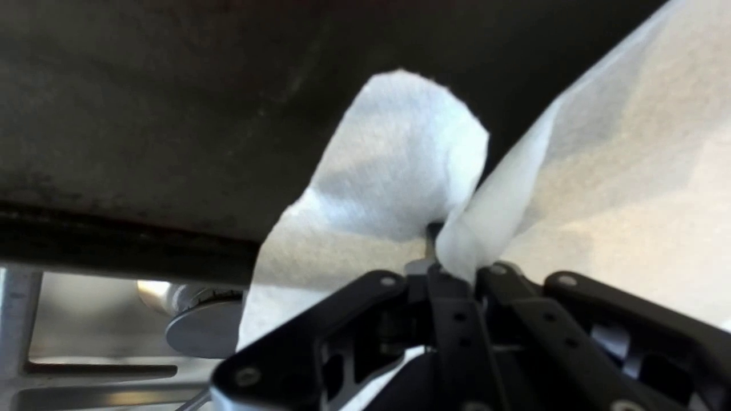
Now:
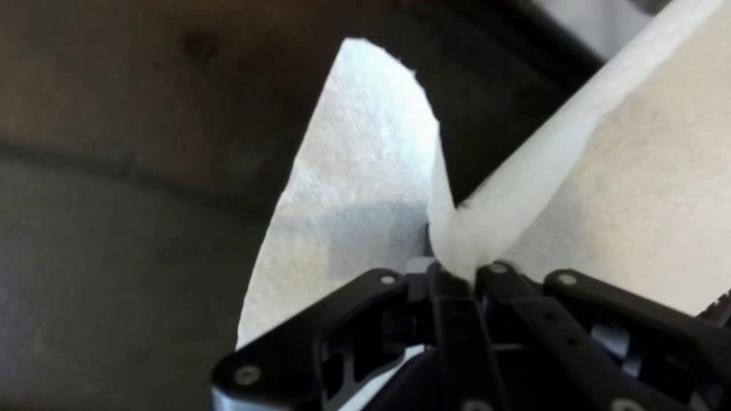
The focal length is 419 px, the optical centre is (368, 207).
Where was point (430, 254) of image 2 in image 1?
moved
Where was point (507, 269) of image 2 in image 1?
on the gripper
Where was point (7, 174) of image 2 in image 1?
out of view
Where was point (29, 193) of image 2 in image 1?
out of view
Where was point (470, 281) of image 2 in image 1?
on the gripper
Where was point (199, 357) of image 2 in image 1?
out of view
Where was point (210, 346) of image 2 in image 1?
out of view
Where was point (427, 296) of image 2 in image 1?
on the gripper
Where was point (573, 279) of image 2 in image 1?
on the gripper
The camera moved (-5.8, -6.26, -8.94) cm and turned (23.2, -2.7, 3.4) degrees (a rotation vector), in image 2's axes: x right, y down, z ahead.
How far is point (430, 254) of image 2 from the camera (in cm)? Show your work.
Same point in image 1: it moved, so can't triangulate
Depth by eye ≈ 15.1 cm
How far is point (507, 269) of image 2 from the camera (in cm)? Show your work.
Same point in image 1: it moves with the camera, so can't triangulate
Depth by eye ≈ 12.8 cm
